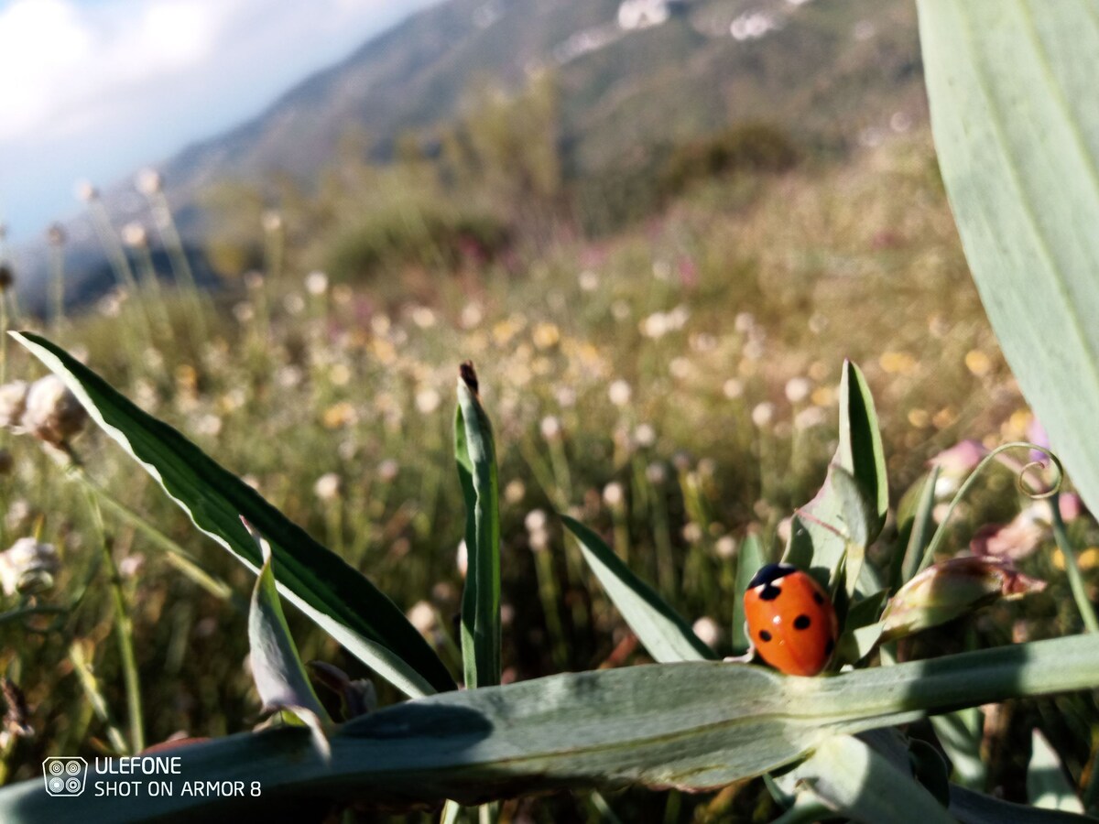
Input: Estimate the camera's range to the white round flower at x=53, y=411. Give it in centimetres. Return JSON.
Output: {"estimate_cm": 11.0}
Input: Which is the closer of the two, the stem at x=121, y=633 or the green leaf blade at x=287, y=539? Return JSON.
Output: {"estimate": "green leaf blade"}
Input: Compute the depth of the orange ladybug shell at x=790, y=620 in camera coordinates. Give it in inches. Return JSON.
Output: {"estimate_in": 2.5}
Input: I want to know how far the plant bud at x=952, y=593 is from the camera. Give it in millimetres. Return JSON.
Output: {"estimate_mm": 63}
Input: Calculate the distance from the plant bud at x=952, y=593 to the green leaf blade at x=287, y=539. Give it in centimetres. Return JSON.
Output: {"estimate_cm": 4.0}
